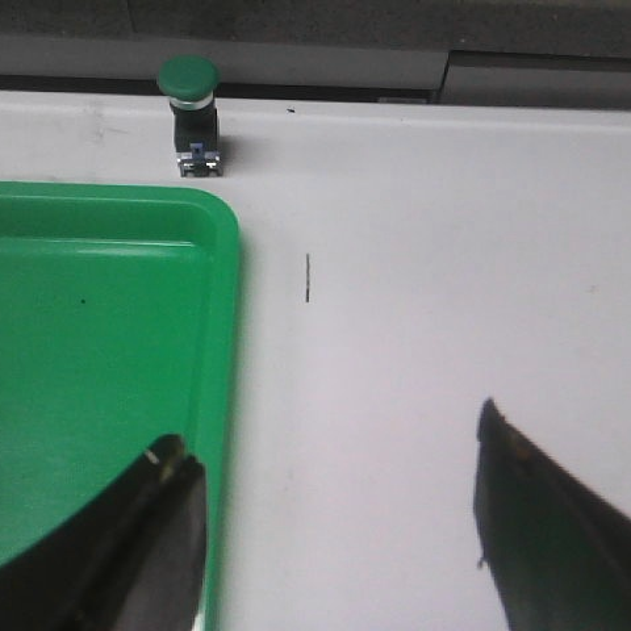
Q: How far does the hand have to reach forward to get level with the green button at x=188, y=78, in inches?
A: 12.9 inches.
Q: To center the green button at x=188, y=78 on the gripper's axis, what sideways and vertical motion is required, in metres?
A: 0.089 metres to the left, 0.058 metres up.
